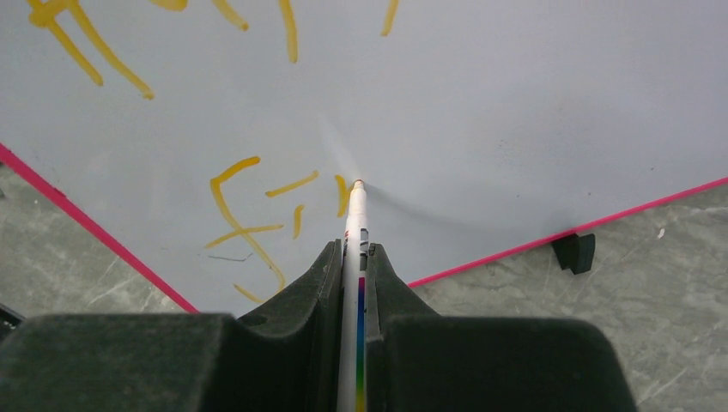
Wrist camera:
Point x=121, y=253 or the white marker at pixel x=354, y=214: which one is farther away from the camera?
Probably point x=121, y=253.

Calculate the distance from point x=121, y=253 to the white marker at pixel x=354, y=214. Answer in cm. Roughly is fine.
13 centimeters

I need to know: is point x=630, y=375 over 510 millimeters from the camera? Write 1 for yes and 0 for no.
0

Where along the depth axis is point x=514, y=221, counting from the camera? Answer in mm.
About 240 millimeters from the camera.

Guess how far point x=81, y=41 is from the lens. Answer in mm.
Looks like 127 millimeters.

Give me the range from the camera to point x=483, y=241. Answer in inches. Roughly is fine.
About 10 inches from the camera.

